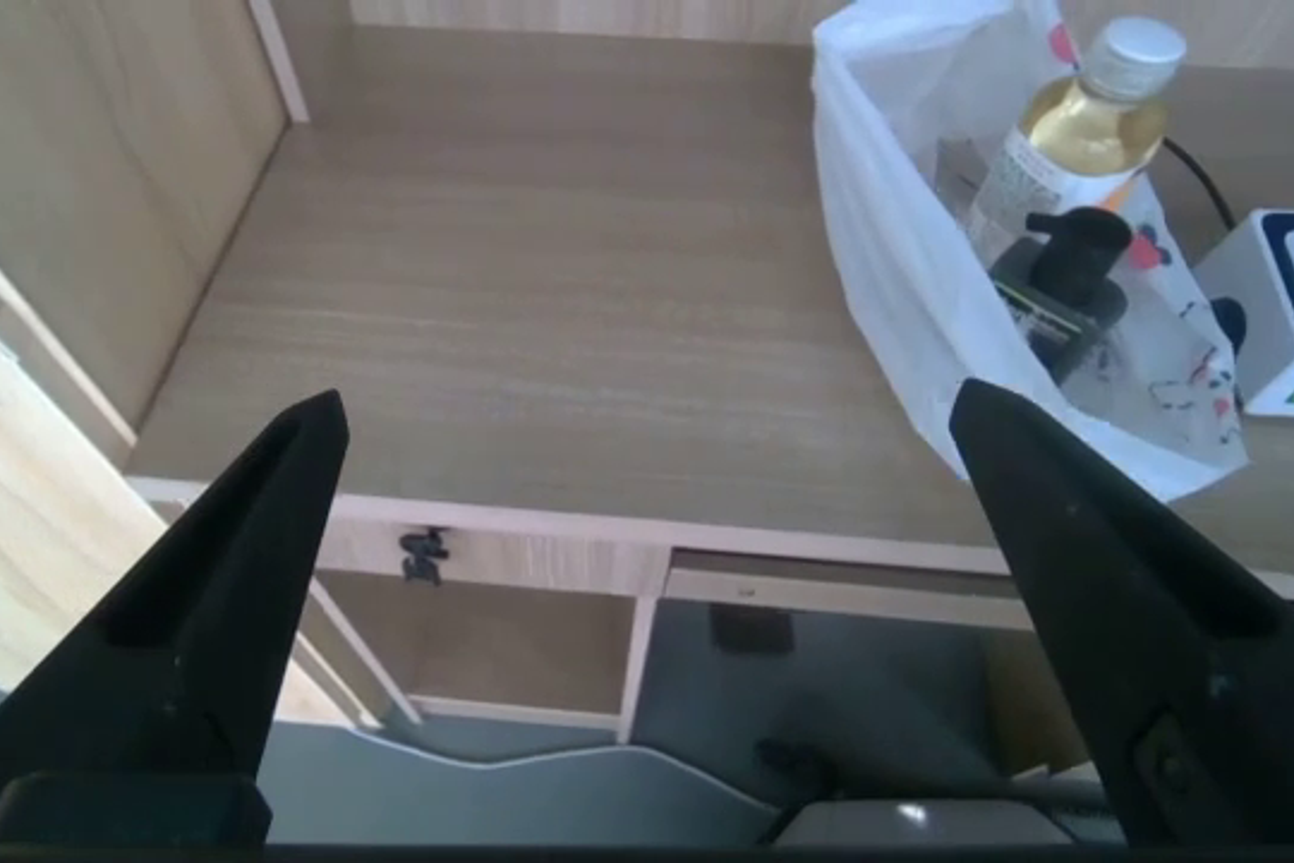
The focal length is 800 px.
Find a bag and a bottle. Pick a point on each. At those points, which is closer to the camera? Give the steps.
Bag: pixel (933, 70), depth: about 51.2 cm
Bottle: pixel (1081, 145), depth: about 39.3 cm
Compare the depths: 39.3 < 51.2
Answer: bottle
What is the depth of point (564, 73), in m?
0.644
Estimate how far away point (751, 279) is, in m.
0.520
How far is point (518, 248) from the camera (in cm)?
53.4
